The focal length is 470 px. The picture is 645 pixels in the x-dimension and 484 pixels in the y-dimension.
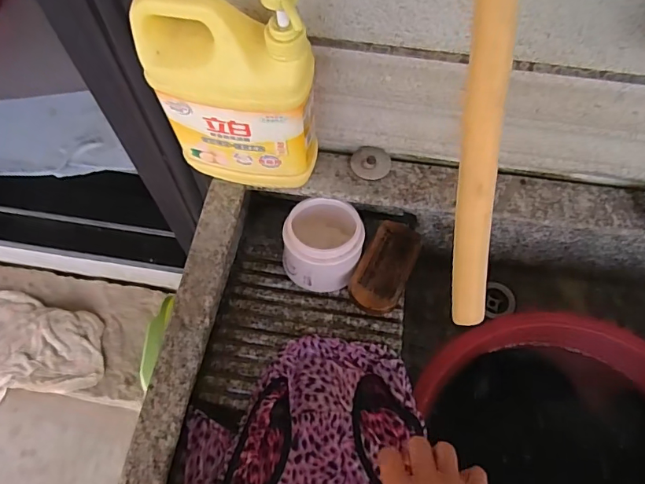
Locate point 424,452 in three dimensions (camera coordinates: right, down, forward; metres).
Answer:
(0.087, 0.181, 0.405)

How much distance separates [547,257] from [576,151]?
8.57 inches

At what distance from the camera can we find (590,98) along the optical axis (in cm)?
43.9

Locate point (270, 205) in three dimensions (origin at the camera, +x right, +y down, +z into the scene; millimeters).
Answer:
(-73, -51, 661)

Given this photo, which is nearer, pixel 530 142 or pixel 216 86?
pixel 216 86

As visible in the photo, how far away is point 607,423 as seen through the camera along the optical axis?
55.7 centimetres

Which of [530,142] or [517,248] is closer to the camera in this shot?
[530,142]

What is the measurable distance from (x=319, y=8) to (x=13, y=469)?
1.214 metres

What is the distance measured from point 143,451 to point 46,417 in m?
0.899

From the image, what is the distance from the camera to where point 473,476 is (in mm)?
401

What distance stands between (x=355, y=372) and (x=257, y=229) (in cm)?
23.7

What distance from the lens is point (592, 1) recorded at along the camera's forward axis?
1.226 feet

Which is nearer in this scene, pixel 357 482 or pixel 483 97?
pixel 483 97

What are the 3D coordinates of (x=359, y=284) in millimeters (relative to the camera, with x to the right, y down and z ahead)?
(43, 49, 553)

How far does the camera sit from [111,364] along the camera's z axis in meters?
1.093

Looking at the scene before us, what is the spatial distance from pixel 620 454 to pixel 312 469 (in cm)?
35.7

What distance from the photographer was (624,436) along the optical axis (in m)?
0.548

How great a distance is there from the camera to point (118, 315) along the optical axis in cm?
114.8

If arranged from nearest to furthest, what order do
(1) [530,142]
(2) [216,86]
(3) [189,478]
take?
1. (2) [216,86]
2. (3) [189,478]
3. (1) [530,142]

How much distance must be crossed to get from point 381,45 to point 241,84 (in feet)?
0.458

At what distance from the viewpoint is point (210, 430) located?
48.0 cm

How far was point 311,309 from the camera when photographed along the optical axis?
1.875 ft

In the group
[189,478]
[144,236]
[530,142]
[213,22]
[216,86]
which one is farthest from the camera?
[144,236]
